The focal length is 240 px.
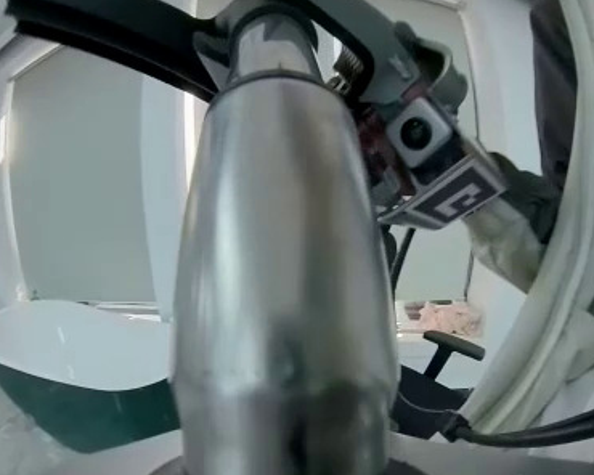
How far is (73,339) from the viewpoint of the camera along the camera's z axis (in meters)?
0.90

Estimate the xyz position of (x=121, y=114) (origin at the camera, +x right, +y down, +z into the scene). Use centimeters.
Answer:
(-107.2, -83.7, 130.1)

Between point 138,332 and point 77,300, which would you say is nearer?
point 138,332

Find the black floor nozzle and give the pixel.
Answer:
[114,23]

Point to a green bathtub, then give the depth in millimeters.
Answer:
(73, 365), 671 millimeters

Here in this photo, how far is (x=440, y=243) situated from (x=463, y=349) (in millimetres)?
808

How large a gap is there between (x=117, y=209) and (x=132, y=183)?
19.5cm

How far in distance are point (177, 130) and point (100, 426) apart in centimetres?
140.6

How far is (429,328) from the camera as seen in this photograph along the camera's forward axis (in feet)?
4.36

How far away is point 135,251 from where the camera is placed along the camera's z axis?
138.0 cm

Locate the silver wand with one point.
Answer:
[283,310]

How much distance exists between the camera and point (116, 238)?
4.488 ft

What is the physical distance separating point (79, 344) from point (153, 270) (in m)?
0.56

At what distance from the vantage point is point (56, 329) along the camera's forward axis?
91.5cm

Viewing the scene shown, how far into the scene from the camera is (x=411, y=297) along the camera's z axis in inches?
56.38

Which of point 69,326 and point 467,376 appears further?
point 467,376

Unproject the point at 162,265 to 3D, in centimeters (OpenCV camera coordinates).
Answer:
(-72.0, 12.8, 119.3)

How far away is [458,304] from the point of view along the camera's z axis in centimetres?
138.1

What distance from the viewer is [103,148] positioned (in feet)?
4.32

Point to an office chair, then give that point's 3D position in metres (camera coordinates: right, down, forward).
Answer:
(424, 397), at (0.477, 0.548, 0.696)
